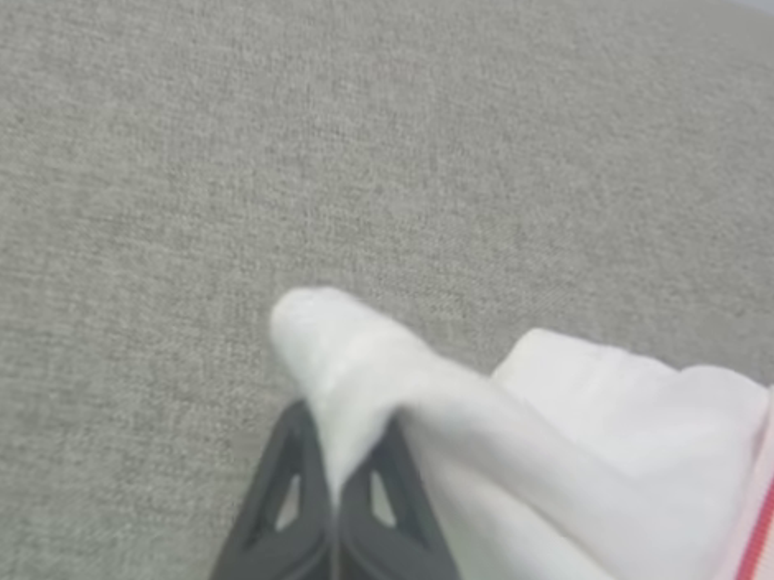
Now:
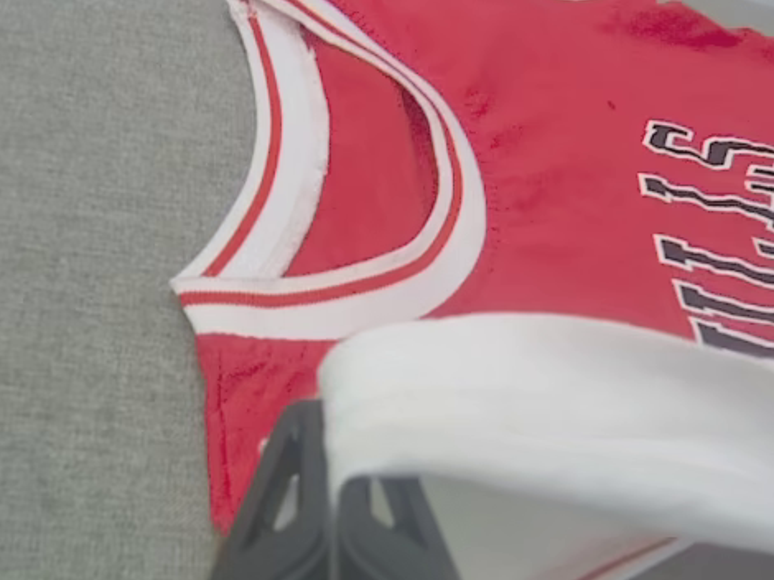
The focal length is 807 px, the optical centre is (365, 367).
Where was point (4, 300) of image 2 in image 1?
out of view
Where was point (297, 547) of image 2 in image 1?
on the gripper
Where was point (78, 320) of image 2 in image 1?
out of view
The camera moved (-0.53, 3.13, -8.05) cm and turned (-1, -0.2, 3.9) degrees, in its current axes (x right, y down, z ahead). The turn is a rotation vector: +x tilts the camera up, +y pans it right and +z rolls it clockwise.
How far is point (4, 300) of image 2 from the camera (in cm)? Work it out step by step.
Same point in image 1: out of view, so can't triangulate
Estimated depth ≈ 19.7 cm
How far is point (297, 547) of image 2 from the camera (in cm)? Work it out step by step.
Same point in image 1: it moves with the camera, so can't triangulate
Estimated depth ≈ 8.1 cm
